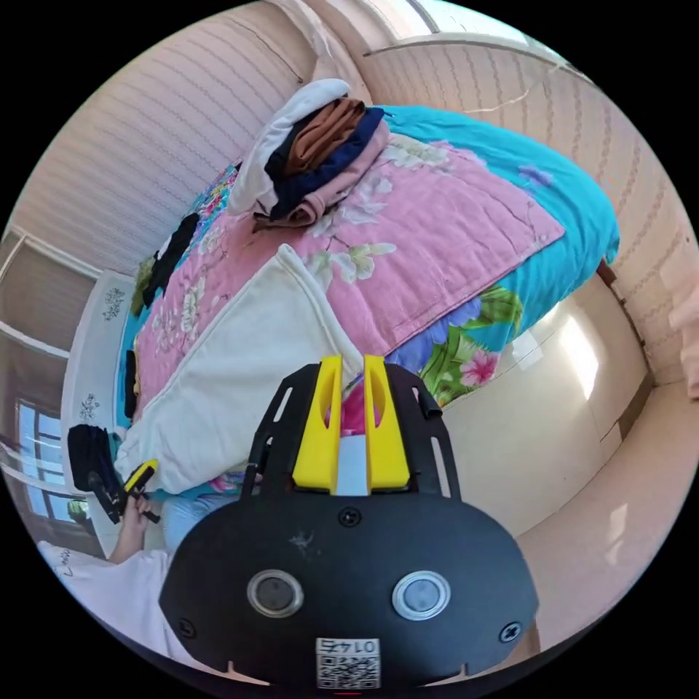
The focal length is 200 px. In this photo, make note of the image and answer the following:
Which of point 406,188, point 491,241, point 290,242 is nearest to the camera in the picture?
point 491,241

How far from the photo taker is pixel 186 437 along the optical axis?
1.543 feet

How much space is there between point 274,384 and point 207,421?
266 mm

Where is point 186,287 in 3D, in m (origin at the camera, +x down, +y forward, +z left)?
(-0.326, 0.739, 0.779)

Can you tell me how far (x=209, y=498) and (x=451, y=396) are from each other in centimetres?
91.1

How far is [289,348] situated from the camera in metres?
0.36

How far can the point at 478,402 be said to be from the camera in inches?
36.09

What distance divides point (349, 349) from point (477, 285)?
23.4 cm

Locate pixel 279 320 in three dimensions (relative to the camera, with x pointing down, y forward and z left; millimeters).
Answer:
(-71, 385, 141)

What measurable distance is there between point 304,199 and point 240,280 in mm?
295

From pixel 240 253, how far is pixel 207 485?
0.83 m

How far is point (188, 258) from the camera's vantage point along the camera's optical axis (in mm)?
845

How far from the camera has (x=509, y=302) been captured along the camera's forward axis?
27.4cm

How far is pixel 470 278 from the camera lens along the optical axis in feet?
0.93

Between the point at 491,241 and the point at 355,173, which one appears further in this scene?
the point at 355,173

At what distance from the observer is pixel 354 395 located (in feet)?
1.22

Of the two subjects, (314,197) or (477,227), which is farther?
(314,197)

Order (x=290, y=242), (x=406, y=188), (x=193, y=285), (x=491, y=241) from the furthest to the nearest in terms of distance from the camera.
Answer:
(x=193, y=285) → (x=290, y=242) → (x=406, y=188) → (x=491, y=241)

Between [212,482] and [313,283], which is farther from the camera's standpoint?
[212,482]

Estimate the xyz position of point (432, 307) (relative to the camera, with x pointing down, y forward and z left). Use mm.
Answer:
(-78, 304, -129)

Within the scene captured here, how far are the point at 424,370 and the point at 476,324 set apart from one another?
0.12 meters

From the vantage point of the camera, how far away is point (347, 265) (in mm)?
380

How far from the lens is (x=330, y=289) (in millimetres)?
387
